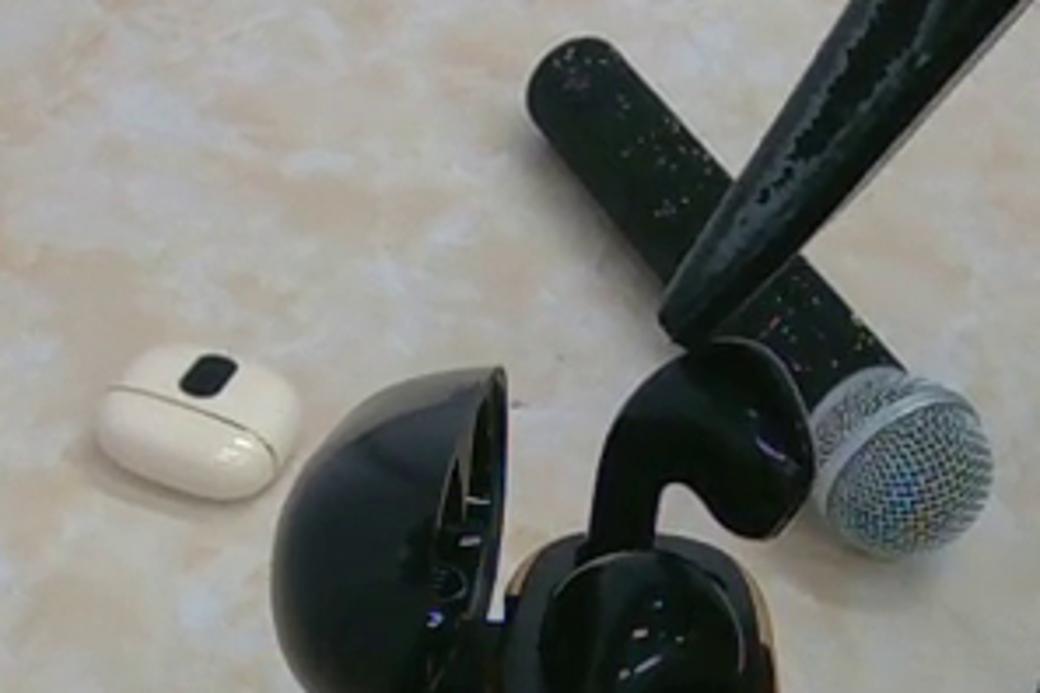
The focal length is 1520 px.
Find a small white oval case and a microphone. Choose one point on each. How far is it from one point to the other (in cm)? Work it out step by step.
Small white oval case: at (204, 411), depth ≈ 41.3 cm
Microphone: at (905, 453), depth ≈ 40.8 cm
Difference across the image ≈ 19.0 cm
Depth difference = 41.3 - 40.8 = 0.5 cm
Distance = √(difference across the image² + depth difference²) = √(19.0² + 0.5²) = 19.0 cm
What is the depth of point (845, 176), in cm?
11.2
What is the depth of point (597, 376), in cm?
47.5
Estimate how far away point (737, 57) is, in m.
0.60
